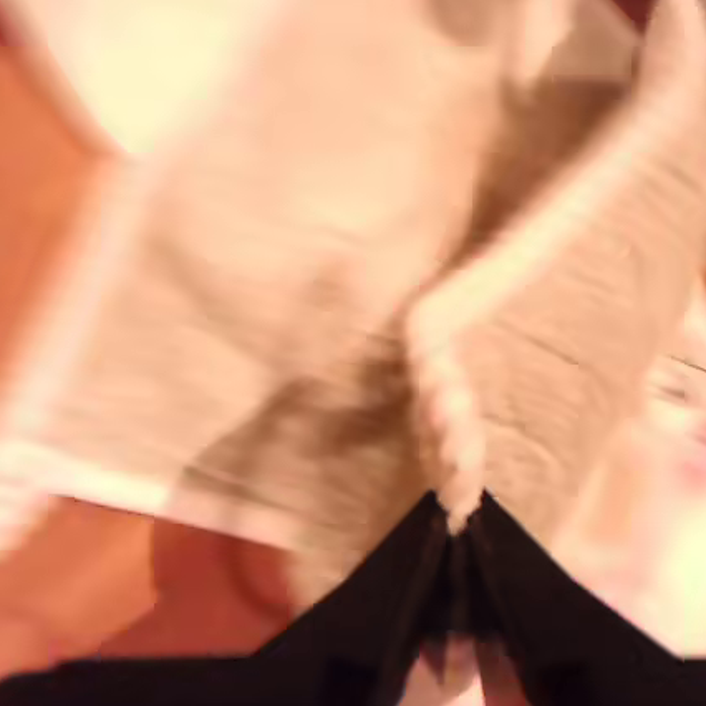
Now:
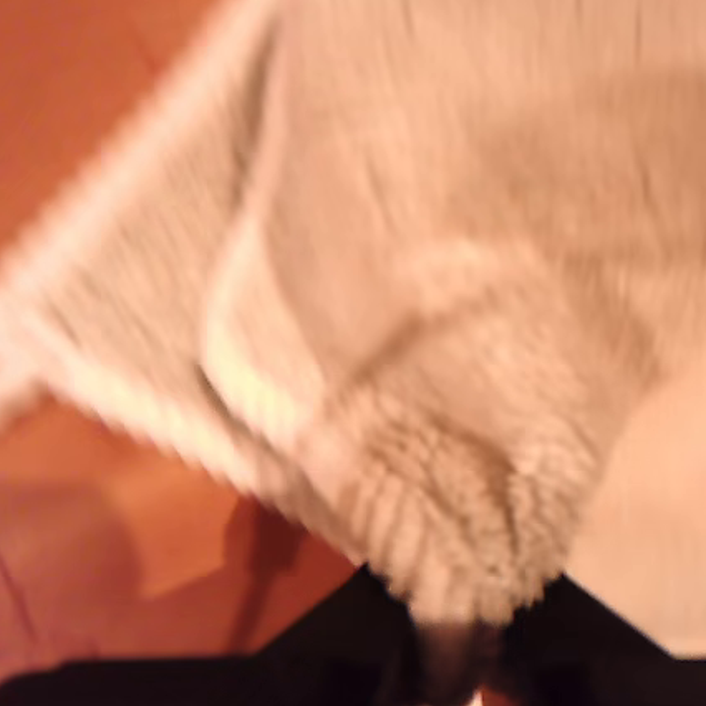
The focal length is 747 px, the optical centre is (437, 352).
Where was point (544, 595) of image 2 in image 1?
on the gripper
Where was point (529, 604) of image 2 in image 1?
on the gripper
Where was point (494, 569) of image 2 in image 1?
moved
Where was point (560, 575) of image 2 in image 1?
on the gripper
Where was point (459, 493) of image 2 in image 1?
moved
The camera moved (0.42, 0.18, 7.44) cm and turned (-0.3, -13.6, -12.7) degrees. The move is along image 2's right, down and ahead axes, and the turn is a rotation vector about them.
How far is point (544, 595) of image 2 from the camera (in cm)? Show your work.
Same point in image 1: it moves with the camera, so can't triangulate
Depth ≈ 9.2 cm
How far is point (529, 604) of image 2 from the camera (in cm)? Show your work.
Same point in image 1: it moves with the camera, so can't triangulate
Depth ≈ 9.0 cm
